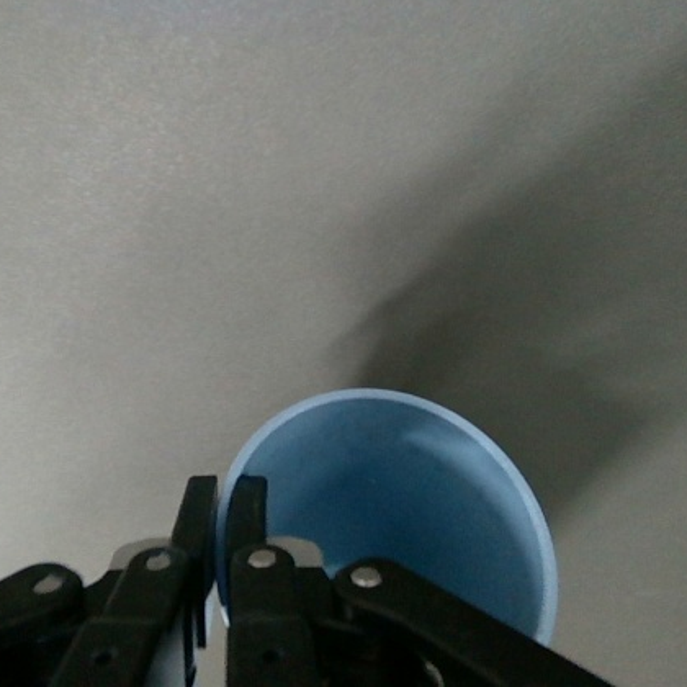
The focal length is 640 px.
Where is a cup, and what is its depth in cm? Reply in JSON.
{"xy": [411, 517], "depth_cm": 19.8}
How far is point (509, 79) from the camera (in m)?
0.14
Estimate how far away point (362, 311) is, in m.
0.18
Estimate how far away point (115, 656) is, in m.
0.09
